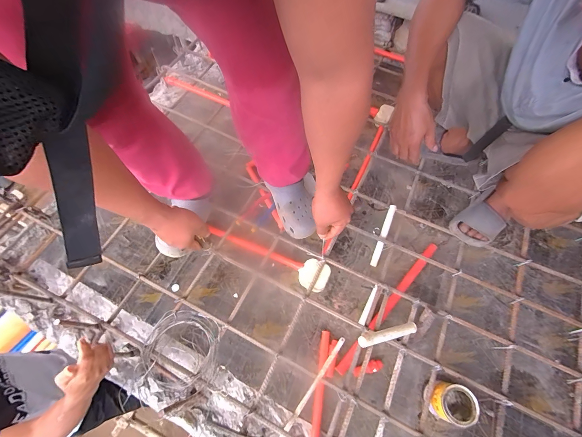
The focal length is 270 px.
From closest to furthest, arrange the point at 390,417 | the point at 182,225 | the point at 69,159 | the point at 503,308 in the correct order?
the point at 69,159, the point at 182,225, the point at 390,417, the point at 503,308

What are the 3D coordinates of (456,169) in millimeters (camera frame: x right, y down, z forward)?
(632, -186, 1048)

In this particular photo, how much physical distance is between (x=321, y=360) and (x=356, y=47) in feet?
2.479

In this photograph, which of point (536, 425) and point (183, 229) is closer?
point (183, 229)

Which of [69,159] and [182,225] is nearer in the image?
[69,159]

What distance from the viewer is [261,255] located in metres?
0.873

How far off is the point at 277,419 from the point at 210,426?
169 millimetres

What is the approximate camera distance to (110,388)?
106.4cm

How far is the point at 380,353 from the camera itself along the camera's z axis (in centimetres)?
78.4

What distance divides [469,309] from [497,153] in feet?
1.476

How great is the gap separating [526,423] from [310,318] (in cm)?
61.2

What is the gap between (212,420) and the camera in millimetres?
698

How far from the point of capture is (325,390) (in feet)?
2.355

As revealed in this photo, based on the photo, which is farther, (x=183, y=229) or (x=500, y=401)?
(x=500, y=401)

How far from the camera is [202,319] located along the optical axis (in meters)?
0.756

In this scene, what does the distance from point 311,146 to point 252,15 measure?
20.4 centimetres

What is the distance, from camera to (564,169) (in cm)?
34.9

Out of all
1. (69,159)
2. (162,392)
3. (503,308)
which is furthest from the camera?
(503,308)

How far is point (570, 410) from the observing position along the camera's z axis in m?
0.714

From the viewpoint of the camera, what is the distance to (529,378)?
2.460 feet

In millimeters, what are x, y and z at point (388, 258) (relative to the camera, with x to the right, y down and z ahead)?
(298, 122, 836)

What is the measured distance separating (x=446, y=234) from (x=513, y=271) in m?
0.221

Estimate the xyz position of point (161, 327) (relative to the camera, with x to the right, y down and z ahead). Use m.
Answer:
(-0.364, 0.306, 0.770)
